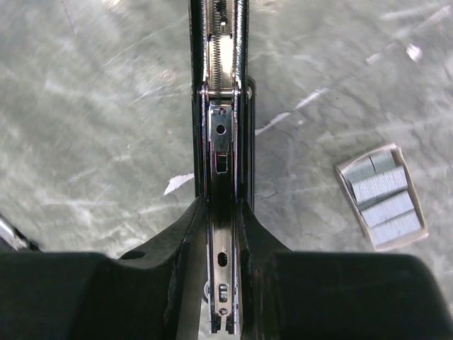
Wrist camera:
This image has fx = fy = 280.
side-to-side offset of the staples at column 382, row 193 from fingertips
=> Right: 3.4 inches
